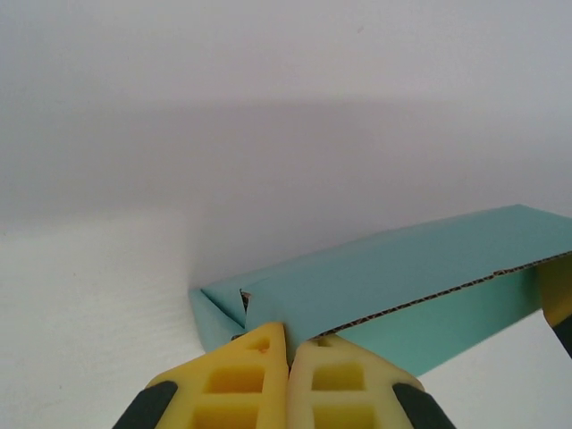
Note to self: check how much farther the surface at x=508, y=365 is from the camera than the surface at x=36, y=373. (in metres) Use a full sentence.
Taking the surface at x=36, y=373 as the reference, the surface at x=508, y=365 is farther away by 0.119 metres.
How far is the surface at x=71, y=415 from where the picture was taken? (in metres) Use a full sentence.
The z-distance from the camera to the surface at x=71, y=415 is 0.175 metres.
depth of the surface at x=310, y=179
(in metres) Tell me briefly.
The depth at the surface at x=310, y=179 is 0.236 metres.
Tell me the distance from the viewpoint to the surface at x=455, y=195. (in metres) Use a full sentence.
The z-distance from the camera to the surface at x=455, y=195 is 0.283 metres.
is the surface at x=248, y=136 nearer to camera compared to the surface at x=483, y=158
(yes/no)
Yes.
